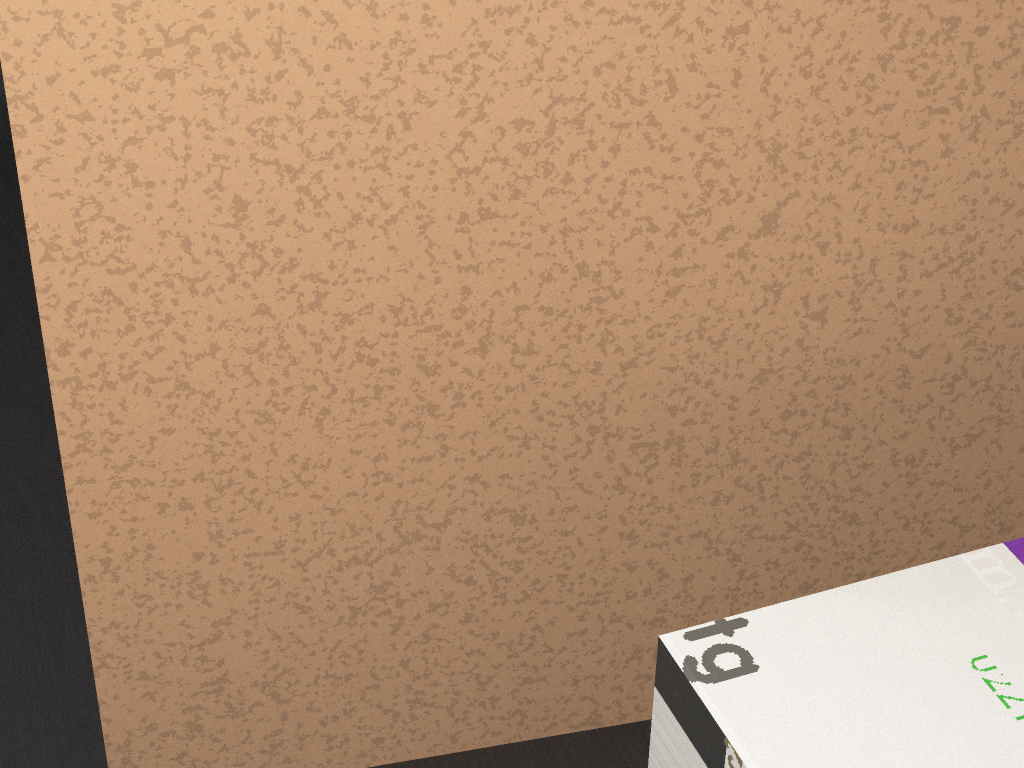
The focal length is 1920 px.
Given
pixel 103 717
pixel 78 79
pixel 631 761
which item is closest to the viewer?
pixel 78 79

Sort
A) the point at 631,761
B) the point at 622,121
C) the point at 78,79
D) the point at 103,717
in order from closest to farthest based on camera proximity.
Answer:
the point at 78,79
the point at 622,121
the point at 103,717
the point at 631,761

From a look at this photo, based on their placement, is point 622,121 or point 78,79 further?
point 622,121

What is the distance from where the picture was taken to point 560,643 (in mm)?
337

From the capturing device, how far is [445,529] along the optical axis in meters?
0.315

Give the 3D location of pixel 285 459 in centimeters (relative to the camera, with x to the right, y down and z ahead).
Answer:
(-3.5, 1.2, 29.9)

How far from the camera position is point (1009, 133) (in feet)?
0.976

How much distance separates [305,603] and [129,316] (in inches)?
2.52

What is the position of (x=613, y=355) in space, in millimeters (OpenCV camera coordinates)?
(16, -4, 303)

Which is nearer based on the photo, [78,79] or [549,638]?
[78,79]

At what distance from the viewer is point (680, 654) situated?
10.61 inches

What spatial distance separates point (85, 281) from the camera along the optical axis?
0.273 metres

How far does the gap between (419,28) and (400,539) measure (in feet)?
0.296

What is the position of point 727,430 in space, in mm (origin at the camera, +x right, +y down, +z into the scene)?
(36, 8, 318)

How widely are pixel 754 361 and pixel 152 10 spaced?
0.114 m

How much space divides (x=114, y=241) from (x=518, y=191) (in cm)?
5.9

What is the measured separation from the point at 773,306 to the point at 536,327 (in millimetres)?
39

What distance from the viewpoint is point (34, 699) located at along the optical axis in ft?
1.166

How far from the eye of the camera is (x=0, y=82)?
0.561 m

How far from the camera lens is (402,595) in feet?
1.054

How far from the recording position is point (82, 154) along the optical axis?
10.30 inches

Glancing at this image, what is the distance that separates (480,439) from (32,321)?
188 millimetres
